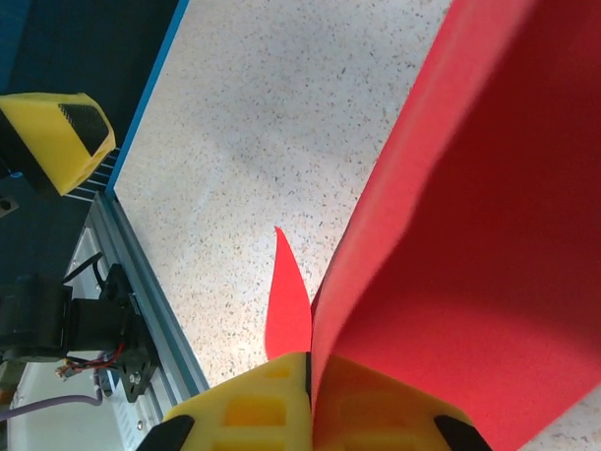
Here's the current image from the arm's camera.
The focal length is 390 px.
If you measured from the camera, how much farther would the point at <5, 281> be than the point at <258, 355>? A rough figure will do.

Approximately 38 cm

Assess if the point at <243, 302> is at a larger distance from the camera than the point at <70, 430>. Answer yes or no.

No

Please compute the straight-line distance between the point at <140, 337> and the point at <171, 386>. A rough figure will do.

Approximately 8 cm

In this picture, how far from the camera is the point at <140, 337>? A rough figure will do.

Approximately 45 cm

